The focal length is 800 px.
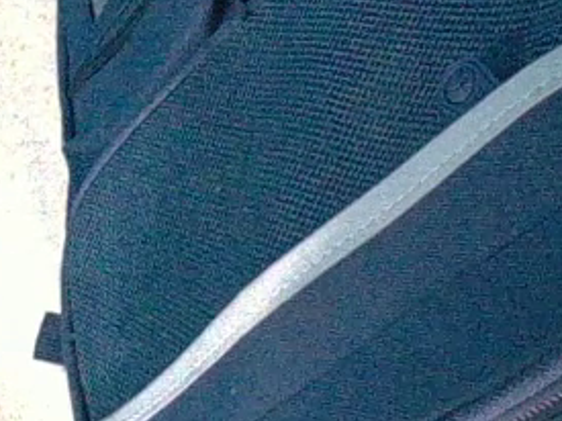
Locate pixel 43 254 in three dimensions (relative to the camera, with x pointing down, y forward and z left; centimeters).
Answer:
(2.7, 49.2, 13.7)

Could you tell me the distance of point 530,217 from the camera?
15.8cm

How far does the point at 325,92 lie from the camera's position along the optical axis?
0.216 metres

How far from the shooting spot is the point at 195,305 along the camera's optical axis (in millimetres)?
237

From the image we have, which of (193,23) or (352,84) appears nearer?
(352,84)

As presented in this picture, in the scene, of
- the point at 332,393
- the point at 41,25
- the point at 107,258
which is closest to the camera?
the point at 332,393

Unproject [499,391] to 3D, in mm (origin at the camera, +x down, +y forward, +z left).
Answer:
(36, 152, -43)

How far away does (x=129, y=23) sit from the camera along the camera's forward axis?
337 mm

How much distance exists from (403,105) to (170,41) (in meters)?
0.138

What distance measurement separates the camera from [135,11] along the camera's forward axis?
0.336 meters

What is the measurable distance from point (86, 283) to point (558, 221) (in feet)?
0.590

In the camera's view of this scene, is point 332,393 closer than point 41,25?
Yes

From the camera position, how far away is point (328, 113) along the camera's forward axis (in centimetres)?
21.3

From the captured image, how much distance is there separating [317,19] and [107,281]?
0.113 meters

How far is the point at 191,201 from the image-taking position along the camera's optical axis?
0.820ft

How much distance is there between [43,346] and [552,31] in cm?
36.3

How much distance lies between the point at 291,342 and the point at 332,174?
4.4 cm

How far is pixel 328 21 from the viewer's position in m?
0.222

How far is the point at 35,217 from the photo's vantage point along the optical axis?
0.510m

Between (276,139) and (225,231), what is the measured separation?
30 millimetres

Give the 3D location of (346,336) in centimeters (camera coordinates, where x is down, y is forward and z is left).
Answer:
(2.9, 18.6, -1.5)

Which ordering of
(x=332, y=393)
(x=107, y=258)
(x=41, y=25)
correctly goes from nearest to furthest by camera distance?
1. (x=332, y=393)
2. (x=107, y=258)
3. (x=41, y=25)
